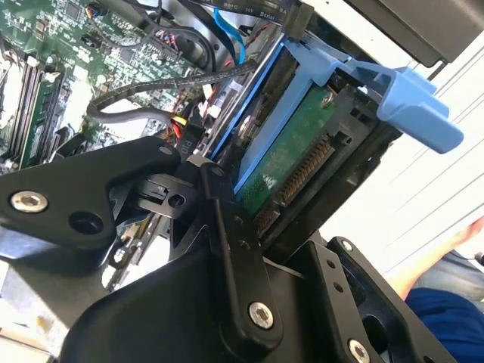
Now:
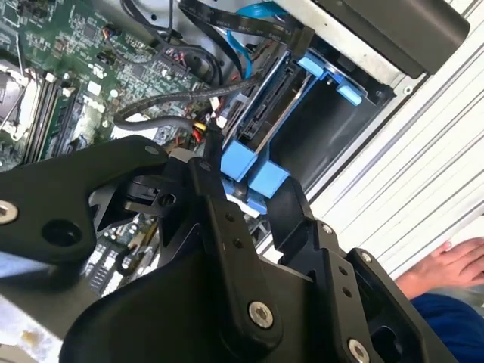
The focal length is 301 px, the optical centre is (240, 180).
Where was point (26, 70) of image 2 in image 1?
[7, 53]
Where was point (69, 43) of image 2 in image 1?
[51, 23]
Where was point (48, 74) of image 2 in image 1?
[30, 57]
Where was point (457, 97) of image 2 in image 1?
[470, 87]
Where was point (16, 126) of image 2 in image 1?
[0, 113]
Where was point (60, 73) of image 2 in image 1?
[43, 57]
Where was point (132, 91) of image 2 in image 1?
[121, 76]
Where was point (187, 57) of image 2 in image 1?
[178, 39]
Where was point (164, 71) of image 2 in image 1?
[154, 55]
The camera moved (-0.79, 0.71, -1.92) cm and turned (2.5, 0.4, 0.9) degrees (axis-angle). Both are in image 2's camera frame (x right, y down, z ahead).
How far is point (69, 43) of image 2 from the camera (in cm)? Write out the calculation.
Same point in image 1: (51, 23)
Lens distortion: small
Corrected for the turn = (51, 23) rotated by (-2.5, -0.4, -0.9) degrees = (50, 42)
Disparity in x = 50 − 69 = -19 px
Pixels from centre = 50 − 240 = -190 px
Depth = (focal length × move right − pixels from centre × move ahead) ÷ disparity = (301 × (-0.79) − (-190) × (-1.92)) ÷ (-19) = (-237.79 − 364.8) ÷ (-19) = -602.59 ÷ (-19) = 31.7 cm
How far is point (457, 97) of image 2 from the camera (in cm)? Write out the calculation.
Same point in image 1: (470, 87)
Lens distortion: small
Corrected for the turn = (470, 87) rotated by (-2.5, -0.4, -0.9) degrees = (462, 98)
Disparity in x = 462 − 457 = 5 px, too small to triangulate
Estimated depth ≈ 32.9 cm
